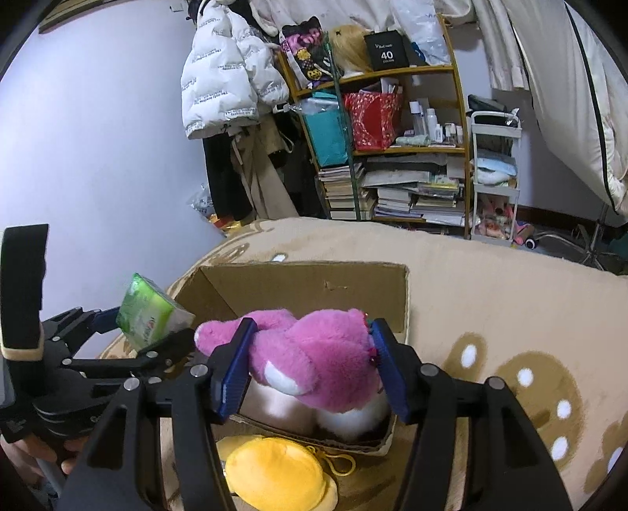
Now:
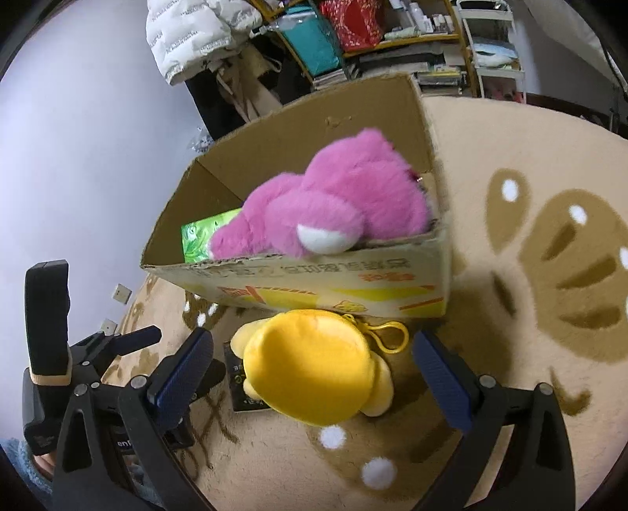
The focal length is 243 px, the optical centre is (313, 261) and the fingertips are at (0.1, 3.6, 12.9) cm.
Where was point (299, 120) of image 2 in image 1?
[302, 276]
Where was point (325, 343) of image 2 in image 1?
[290, 466]
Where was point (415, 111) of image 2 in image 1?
[402, 298]
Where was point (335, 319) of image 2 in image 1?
[300, 449]
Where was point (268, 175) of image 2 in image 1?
[266, 306]
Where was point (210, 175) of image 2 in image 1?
[210, 285]
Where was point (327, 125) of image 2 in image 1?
[324, 287]
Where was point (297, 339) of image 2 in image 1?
[270, 461]
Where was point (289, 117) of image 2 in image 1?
[293, 270]
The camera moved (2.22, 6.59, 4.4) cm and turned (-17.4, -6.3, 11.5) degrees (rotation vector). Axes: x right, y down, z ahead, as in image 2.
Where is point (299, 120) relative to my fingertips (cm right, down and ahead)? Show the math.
Match in image 1: (302, 276)
Lens distortion: too large to triangulate
Estimated depth: about 18.5 cm
Right of the camera: about -1.2 cm
Down from the camera: about -12.2 cm
Offset = (right, down, depth) - fingertips = (-1.2, -12.2, 18.5) - (0.1, 3.6, 12.9) = (-1.3, -15.8, 5.6) cm
Between the fingers? no
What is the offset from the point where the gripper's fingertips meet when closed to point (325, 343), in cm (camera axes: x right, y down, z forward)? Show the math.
Match in image 1: (290, 466)
Lens distortion: too large to triangulate
Estimated depth: about 14.8 cm
Right of the camera: about 0.8 cm
Down from the camera: about 5.2 cm
Offset = (right, down, depth) - fingertips = (0.8, 5.2, 14.8) - (0.1, 3.6, 12.9) = (0.7, 1.6, 1.9) cm
Between the fingers? no
